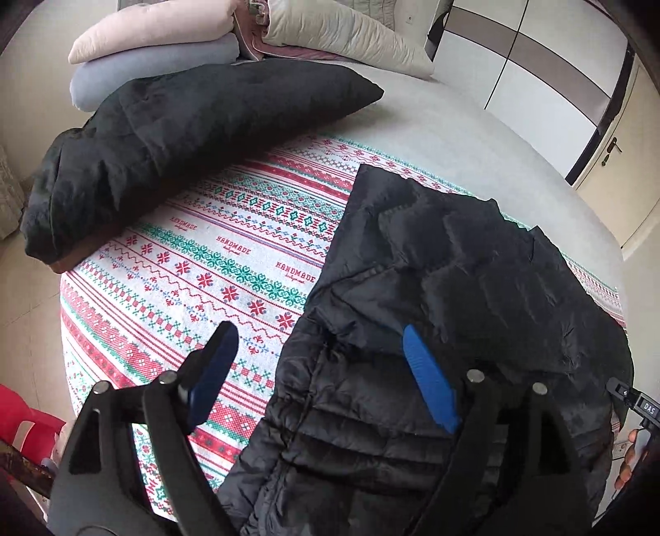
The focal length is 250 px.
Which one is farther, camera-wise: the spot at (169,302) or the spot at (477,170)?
spot at (477,170)
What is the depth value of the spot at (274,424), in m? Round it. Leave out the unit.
0.15
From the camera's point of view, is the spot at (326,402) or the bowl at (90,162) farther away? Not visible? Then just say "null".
null
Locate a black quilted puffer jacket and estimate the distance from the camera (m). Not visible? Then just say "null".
(453,289), 0.20 metres
